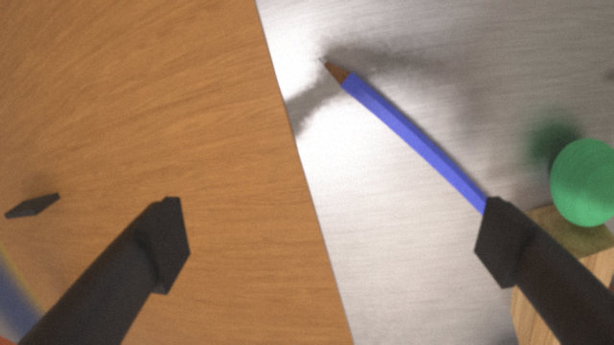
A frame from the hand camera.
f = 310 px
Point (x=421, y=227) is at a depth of 17 cm.
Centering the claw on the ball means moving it 11 cm right and 2 cm up.
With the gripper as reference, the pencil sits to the right.
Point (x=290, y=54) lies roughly 9 cm from the fingertips.
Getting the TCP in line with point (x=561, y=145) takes 12 cm right and 3 cm up.
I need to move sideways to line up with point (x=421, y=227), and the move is 5 cm right.
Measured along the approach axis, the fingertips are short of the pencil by 4 cm.
